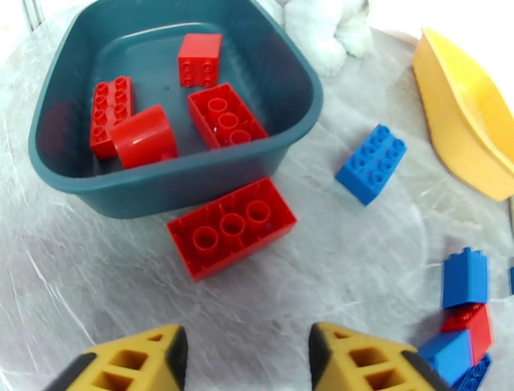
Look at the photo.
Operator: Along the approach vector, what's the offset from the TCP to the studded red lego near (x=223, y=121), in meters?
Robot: Something like 0.114 m.
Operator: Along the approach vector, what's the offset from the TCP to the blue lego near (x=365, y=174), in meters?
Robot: Something like 0.101 m.
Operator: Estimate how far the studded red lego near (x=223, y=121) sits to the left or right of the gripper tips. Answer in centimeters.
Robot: Close to 1.8 cm left.
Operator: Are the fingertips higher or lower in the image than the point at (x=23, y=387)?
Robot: In the image, the fingertips appear higher than the point at (x=23, y=387).
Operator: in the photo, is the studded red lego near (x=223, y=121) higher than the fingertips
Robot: Yes.
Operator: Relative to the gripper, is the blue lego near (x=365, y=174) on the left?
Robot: No.
